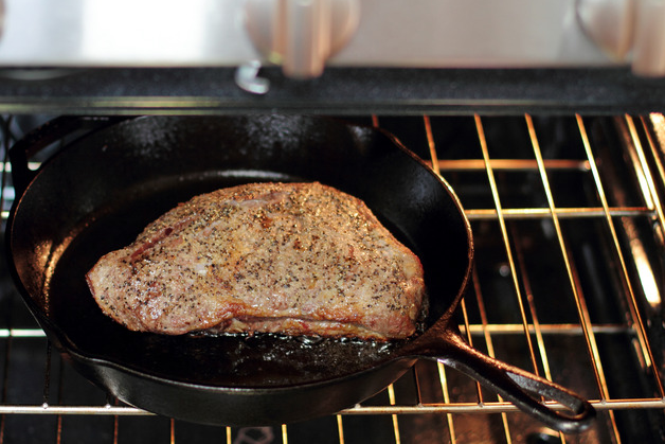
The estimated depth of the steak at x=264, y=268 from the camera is 0.769 meters.
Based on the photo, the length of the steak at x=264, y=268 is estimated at 0.223 meters.
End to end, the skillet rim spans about 0.270 meters.
